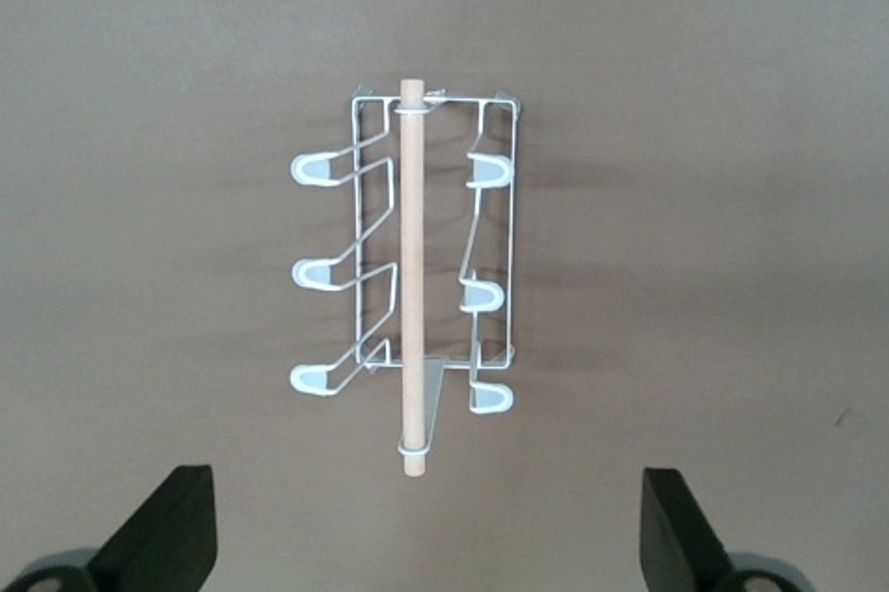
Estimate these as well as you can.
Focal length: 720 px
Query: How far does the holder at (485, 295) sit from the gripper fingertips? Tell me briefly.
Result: From the fingertips, the distance to the holder at (485, 295) comes to 29.0 centimeters.
